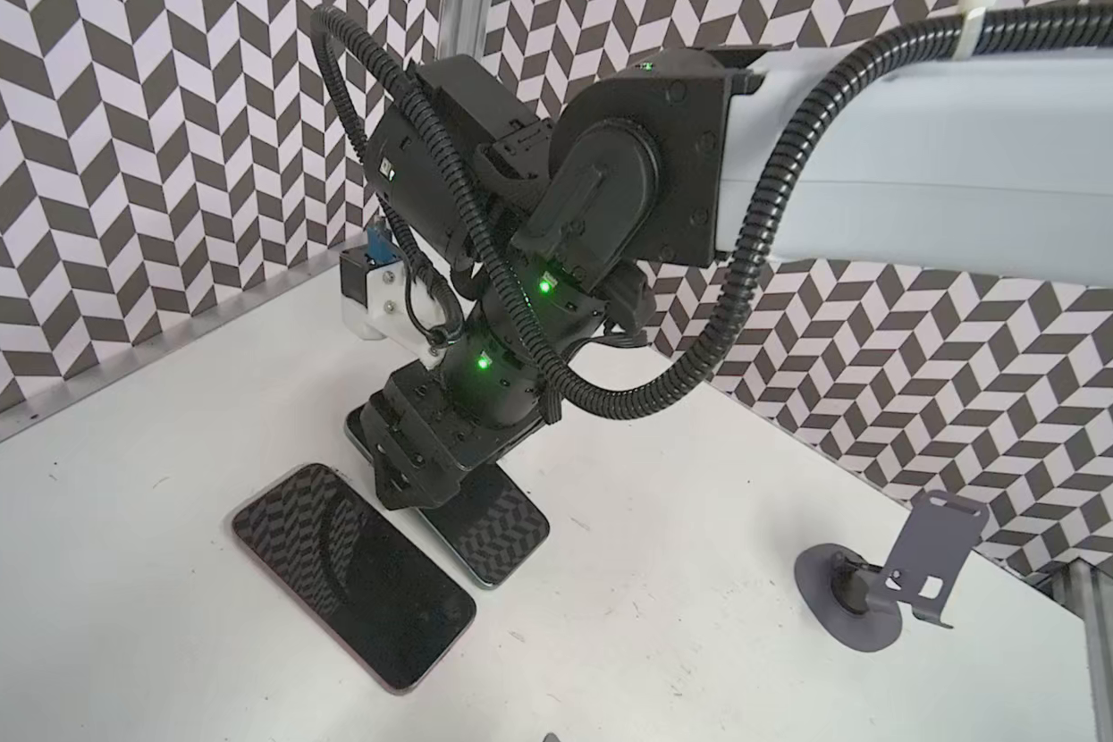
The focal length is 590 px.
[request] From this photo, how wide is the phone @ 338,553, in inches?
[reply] My estimate is 2.7 in.
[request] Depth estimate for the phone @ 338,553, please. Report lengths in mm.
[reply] Roughly 367 mm.
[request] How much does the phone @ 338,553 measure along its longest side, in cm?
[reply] I'd say 14.5 cm.
